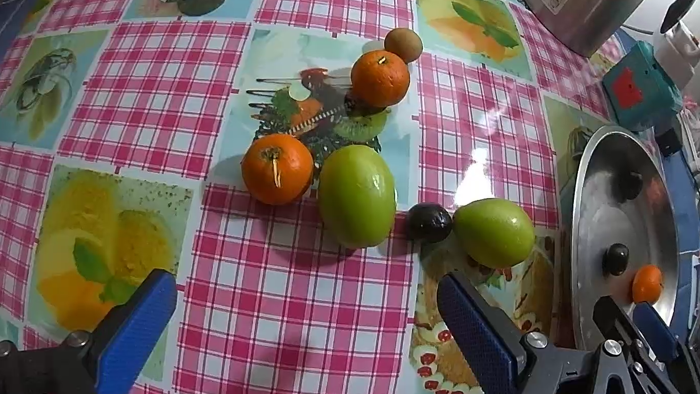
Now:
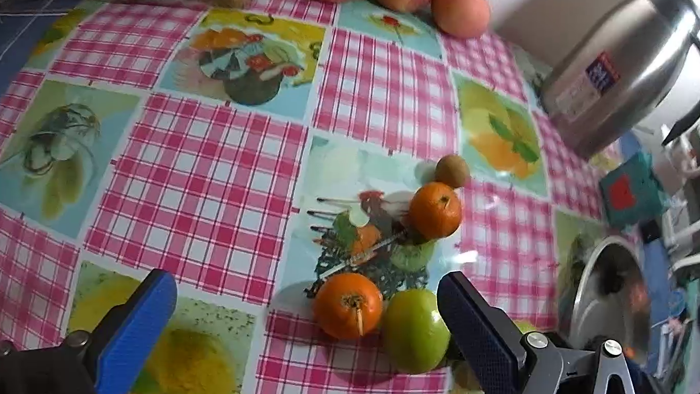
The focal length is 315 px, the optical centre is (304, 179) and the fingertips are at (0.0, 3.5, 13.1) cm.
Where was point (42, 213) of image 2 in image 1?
[28, 137]
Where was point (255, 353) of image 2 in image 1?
[192, 228]
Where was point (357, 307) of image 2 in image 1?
[274, 158]
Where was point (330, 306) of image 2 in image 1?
[252, 164]
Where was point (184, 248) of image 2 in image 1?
[135, 137]
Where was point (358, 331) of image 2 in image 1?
[274, 183]
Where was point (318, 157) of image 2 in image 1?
[259, 46]
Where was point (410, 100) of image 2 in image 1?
out of view
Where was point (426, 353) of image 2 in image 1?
[359, 211]
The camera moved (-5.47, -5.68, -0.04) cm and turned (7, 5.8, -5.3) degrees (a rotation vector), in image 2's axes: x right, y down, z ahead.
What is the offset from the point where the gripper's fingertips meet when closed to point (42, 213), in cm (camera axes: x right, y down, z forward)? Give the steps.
Same point in image 1: (28, 137)
Lens distortion: too large to triangulate
Depth ≈ 15.9 cm
Right of the camera ≈ -17.9 cm
Down from the camera ≈ 2.3 cm
Offset = (right, down, depth) − fingertips = (-17.9, 2.3, 15.9) − (0.0, 3.5, 13.1) = (-17.9, -1.2, 2.8) cm
Between the fingers? no
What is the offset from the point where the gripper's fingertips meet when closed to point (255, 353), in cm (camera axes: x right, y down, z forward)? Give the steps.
Same point in image 1: (192, 228)
Lens distortion: noticeable, but triangulation still works here
Corrected for the turn = (192, 228) rotated by (-7, -5.8, 5.3) degrees = (145, 258)
Shift in x = 145 − 255 = -110 px
Pixels from centre = 145 − 304 = -159 px
Depth = (focal length × move right − pixels from centre × move ahead) / shift = (315 × (-5.47) − (-159) × (-0.04)) / (-110) = (-1723.05 − 6.36) / (-110) = -1729.41 / (-110) = 15.7 cm
Right of the camera ≈ -2.7 cm
Down from the camera ≈ 9.8 cm
Offset = (right, down, depth) − fingertips = (-2.7, 9.8, 15.7) − (0.0, 3.5, 13.1) = (-2.7, 6.3, 2.6) cm
Between the fingers? no
